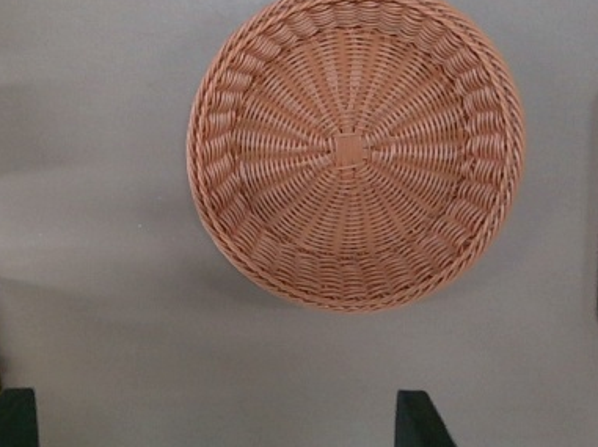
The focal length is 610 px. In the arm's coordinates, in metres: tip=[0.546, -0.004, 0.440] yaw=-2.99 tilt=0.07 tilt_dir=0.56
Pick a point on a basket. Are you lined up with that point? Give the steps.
Basket: pixel (355, 148)
Going straight down, the gripper lands at: (280, 171)
Gap right in the image ~ 0.071 m
Gap up in the image ~ 0.023 m
Image right, in the arm's axes = (cos(yaw), sin(yaw)) = (cos(-2.99), sin(-2.99)) = (-0.989, -0.151)
Image up, in the arm's axes = (-sin(yaw), cos(yaw)) = (0.151, -0.989)
Move = gap right * image right + gap up * image up = 0.071 * (-0.989, -0.151) + 0.023 * (0.151, -0.989) = (-0.067, -0.033) m
Goal = tip + move = (0.546, -0.004) + (-0.067, -0.033) = (0.479, -0.037) m
Distance to move = sqrt((-0.067)**2 + (-0.033)**2) = 0.075 m
Lined up (within 0.02 m)? 0.075 >= 0.02, so no
